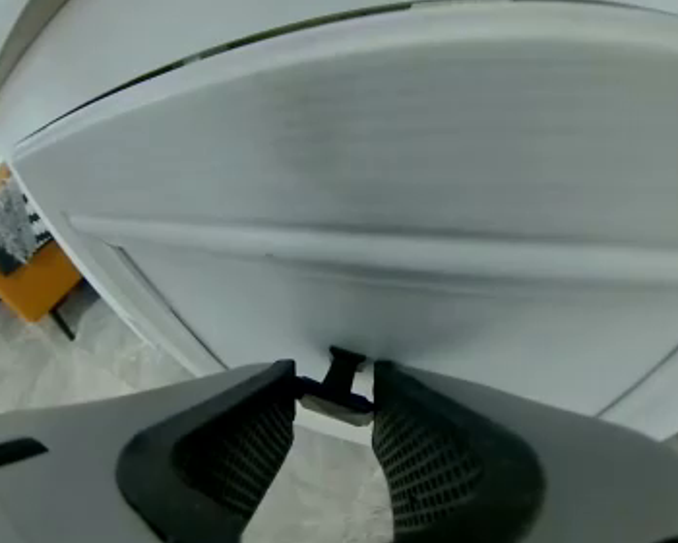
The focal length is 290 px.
[INFO] proximity winner pixel (347, 487) vs pixel (217, 8): pixel (217, 8)
[INFO] distance from camera to pixel (256, 28): 12.7 cm
[INFO] depth to pixel (119, 388): 72.8 cm
[INFO] lens-to-pixel (80, 293) distance: 103.9 cm
[INFO] pixel (200, 10) depth from viewpoint: 12.2 cm
[INFO] depth to pixel (233, 39): 13.5 cm
